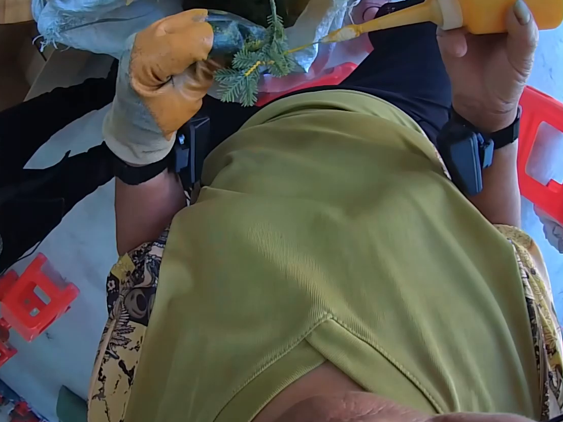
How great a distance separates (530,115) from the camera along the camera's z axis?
0.774 meters

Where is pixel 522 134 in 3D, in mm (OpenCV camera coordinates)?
(848, -226, 824)

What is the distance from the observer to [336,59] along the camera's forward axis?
2.994 feet

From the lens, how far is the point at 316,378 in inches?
6.05

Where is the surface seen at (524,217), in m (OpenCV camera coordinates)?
(1.118, 0.077, 1.119)

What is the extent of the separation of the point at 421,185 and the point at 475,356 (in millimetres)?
138

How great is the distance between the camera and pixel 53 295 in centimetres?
162.4

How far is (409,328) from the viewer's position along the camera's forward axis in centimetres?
16.9

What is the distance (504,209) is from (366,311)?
0.686 ft

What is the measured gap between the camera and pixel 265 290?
19.7 centimetres

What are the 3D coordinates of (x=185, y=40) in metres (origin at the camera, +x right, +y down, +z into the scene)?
(-0.058, -0.104, 0.165)

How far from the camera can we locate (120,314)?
0.221 meters

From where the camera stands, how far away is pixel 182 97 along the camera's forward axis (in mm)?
202

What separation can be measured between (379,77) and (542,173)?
1.070m

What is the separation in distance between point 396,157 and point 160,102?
0.208 metres

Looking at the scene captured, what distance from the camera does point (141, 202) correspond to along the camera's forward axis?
293 mm

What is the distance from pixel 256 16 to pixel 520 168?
97.3 cm
